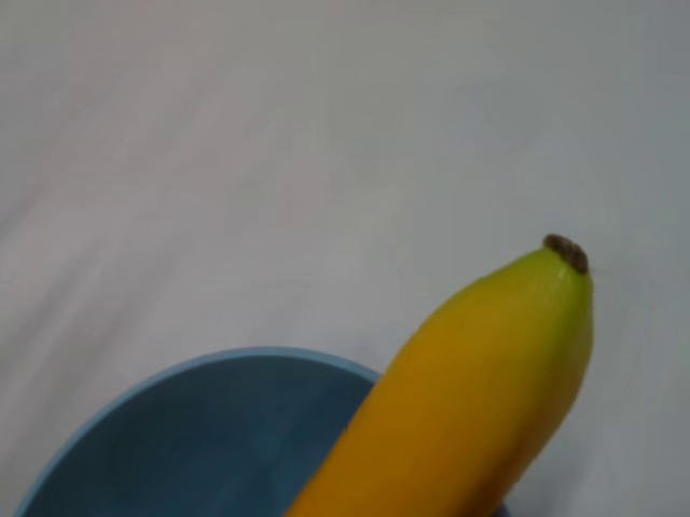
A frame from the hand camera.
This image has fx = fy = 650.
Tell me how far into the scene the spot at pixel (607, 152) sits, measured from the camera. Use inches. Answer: 12.1 in.
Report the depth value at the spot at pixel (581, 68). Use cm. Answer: 33.5 cm.
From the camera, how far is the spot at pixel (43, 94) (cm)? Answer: 42.7 cm.
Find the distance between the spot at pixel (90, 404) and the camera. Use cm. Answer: 30.6 cm.
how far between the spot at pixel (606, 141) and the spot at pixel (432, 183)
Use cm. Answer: 8.3 cm.
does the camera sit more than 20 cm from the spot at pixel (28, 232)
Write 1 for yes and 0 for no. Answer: 1
